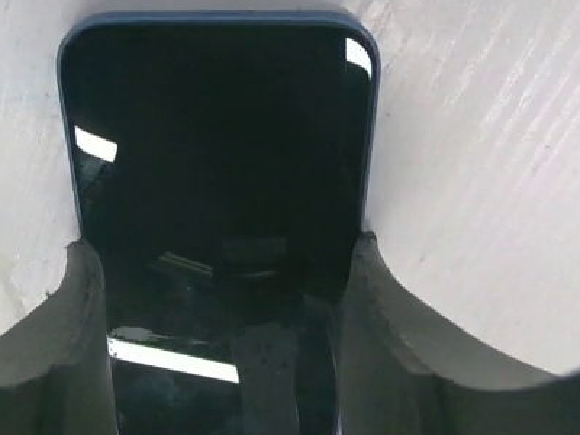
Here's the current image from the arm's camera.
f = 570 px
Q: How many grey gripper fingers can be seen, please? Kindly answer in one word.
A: Two
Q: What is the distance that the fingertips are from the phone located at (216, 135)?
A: Close to 3.7 centimetres.
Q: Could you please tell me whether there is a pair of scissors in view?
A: No, there isn't.
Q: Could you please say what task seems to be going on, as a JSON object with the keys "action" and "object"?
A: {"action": "gripping or positioning to grip", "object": "flat, dark, glossy phone-like item with rounded corners"}
